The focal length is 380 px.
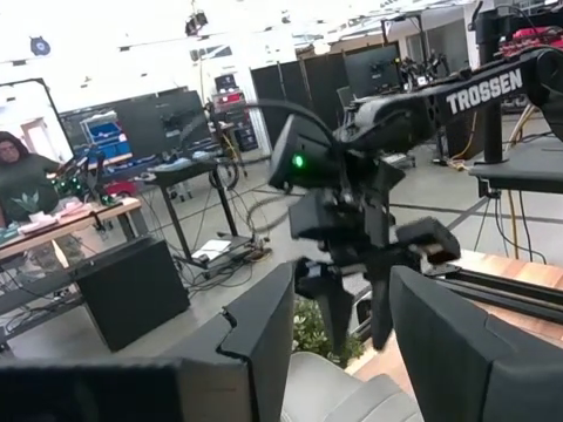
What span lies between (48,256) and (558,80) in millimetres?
3264

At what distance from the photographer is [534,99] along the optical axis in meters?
0.41

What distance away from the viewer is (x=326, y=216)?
328mm

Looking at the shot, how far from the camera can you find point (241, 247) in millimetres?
3534

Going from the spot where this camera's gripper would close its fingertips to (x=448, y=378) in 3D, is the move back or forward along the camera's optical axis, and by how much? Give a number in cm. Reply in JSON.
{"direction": "back", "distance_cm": 3.9}

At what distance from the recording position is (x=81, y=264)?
8.867ft

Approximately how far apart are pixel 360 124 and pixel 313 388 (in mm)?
281

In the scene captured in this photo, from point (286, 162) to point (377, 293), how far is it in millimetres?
147

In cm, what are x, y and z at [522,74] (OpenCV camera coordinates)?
(25.5, -14.5, 38.3)

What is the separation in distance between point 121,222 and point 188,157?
74.4 centimetres

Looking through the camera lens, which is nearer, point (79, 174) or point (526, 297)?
point (526, 297)

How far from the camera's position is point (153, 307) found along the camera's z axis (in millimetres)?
2754

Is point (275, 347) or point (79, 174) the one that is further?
point (79, 174)

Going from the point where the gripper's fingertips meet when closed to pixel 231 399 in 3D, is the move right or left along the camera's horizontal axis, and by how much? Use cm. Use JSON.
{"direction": "left", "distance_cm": 2.4}

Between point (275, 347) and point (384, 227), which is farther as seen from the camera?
point (384, 227)

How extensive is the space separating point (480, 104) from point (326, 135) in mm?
165

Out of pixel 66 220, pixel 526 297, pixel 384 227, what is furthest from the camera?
pixel 66 220

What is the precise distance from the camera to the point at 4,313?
2.65 metres

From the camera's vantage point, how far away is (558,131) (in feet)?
1.45

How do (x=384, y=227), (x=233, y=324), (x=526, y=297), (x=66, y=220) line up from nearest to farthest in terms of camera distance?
(x=233, y=324) → (x=384, y=227) → (x=526, y=297) → (x=66, y=220)

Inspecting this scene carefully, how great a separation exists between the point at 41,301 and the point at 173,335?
3.400 feet

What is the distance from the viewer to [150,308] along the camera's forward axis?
108.28 inches

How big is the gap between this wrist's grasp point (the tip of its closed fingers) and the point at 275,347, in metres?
0.04

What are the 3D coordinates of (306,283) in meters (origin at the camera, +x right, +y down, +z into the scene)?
(0.025, 0.070, 0.368)

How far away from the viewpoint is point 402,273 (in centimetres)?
9.6

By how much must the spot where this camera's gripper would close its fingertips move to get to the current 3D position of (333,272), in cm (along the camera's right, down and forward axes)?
(3.3, 4.0, 25.8)

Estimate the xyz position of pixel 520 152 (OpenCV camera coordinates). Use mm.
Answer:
(672, -163, 1020)
